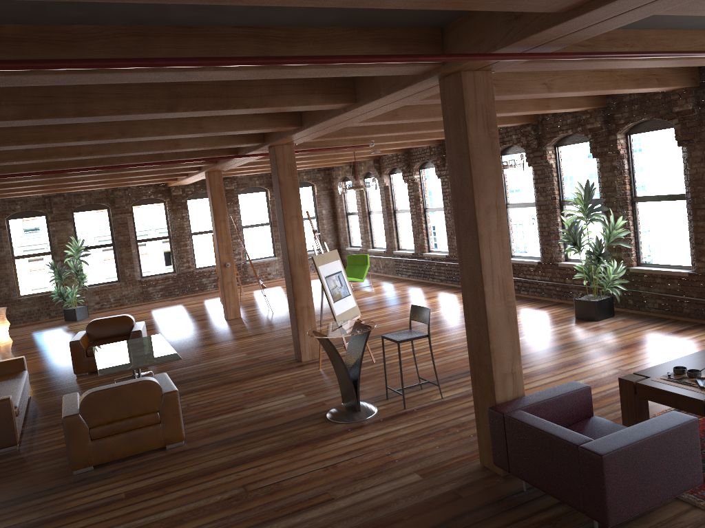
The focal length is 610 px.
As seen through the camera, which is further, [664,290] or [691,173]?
[664,290]

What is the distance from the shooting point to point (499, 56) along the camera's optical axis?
3.84 meters

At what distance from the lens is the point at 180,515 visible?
4668mm

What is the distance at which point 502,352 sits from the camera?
4.64m

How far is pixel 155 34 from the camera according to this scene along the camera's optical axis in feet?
11.6

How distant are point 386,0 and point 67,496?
16.1ft

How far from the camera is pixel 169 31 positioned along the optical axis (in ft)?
11.7

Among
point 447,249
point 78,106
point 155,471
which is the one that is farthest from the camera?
point 447,249

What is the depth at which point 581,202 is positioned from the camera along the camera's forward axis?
879 centimetres

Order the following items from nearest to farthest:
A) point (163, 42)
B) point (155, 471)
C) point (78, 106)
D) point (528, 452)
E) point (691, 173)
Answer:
point (163, 42), point (528, 452), point (78, 106), point (155, 471), point (691, 173)

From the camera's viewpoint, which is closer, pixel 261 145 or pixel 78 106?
pixel 78 106

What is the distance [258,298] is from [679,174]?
32.2 feet

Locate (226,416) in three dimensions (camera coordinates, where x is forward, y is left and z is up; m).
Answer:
(6.76, 1.39, -2.01)

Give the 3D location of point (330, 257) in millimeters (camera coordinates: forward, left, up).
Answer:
(8060, 296, -286)

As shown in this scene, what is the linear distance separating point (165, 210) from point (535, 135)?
10597 millimetres

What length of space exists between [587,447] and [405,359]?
454 cm

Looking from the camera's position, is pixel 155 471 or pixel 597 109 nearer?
pixel 155 471

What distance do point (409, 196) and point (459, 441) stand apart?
971 cm

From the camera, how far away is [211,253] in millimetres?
17456

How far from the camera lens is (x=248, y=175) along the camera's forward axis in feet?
58.0

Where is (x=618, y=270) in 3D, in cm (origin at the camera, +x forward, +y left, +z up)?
(912, -398, -52)

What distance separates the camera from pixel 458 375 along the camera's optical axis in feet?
23.7

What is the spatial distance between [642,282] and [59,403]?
834cm
